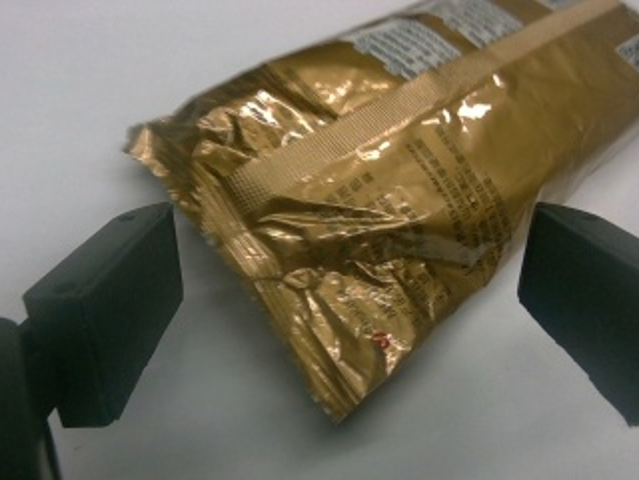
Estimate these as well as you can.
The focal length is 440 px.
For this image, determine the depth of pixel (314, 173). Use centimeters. Somewhere near 10.1cm.
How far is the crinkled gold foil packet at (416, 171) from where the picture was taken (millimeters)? Estimated at 105mm.
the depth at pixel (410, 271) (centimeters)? The depth is 10.3cm.
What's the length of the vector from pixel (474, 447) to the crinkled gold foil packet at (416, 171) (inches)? They're about 2.6in apart.
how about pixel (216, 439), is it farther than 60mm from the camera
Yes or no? Yes
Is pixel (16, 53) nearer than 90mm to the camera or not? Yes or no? No
